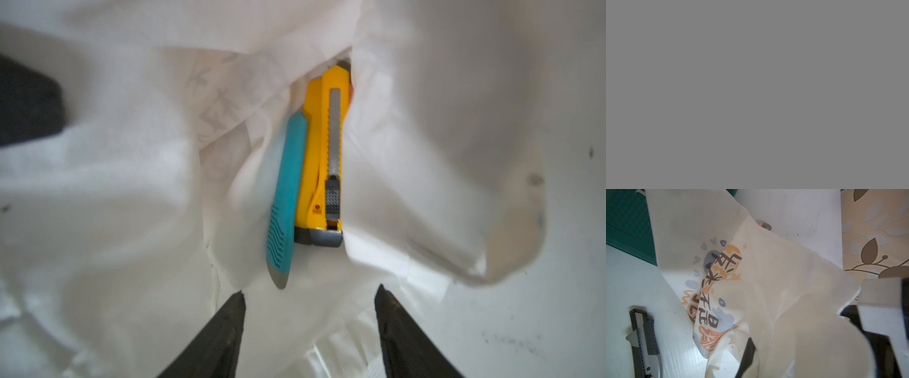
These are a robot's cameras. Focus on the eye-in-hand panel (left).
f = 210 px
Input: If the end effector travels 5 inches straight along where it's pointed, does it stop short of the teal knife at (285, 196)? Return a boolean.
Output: False
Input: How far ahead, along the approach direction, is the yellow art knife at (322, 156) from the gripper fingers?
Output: 0.116 metres
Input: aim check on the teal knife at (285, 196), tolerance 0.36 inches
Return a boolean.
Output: False
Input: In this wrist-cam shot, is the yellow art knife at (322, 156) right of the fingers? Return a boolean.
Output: True
